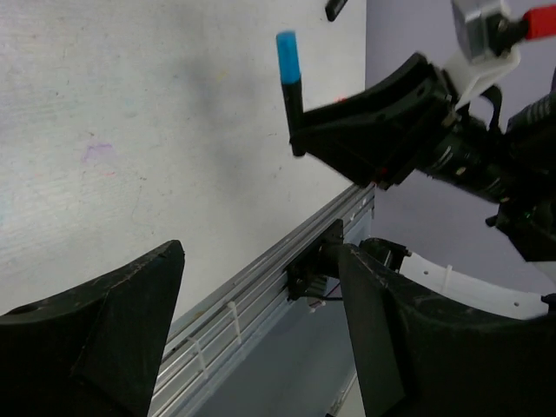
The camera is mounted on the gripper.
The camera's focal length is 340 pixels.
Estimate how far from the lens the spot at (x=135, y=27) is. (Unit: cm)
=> 26.7 cm.
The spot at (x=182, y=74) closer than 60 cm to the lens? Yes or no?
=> Yes.
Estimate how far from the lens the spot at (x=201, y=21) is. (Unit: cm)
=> 32.0 cm.
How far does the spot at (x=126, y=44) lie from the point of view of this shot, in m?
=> 0.263 m.
